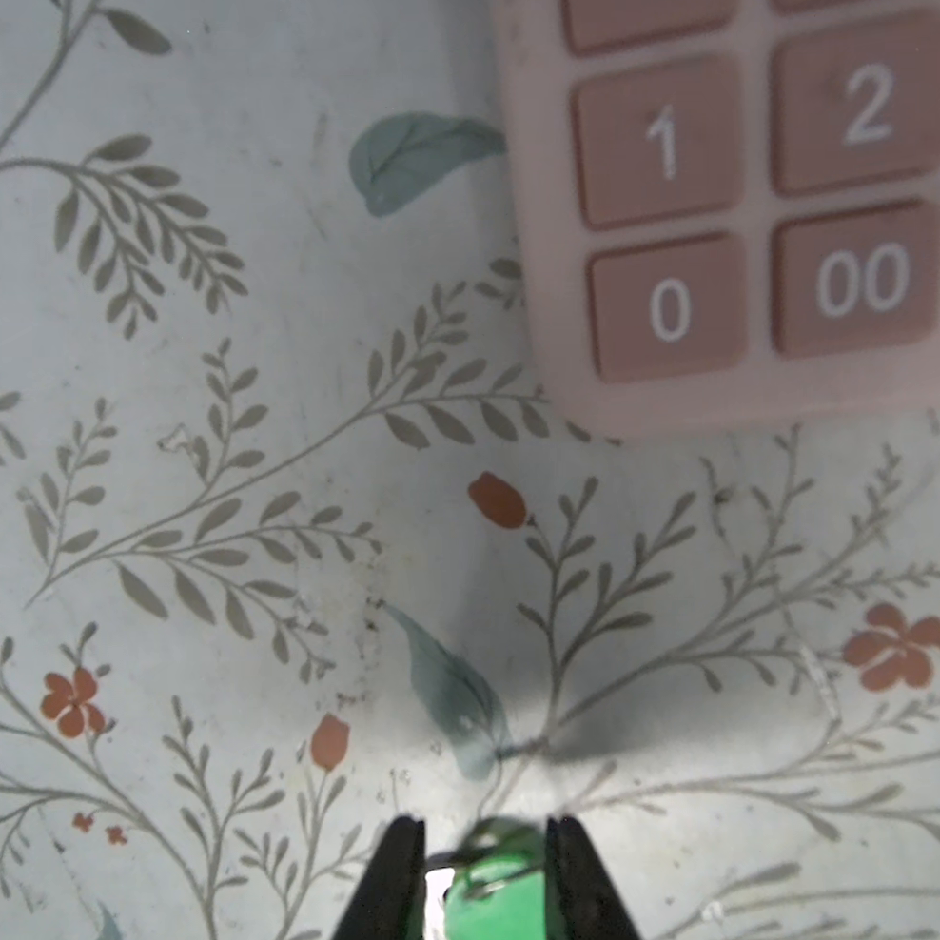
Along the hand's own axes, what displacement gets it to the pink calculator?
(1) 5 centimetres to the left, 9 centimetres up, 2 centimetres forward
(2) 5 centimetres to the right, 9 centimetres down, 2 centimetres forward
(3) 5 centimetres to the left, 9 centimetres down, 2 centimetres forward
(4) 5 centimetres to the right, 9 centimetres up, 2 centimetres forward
4
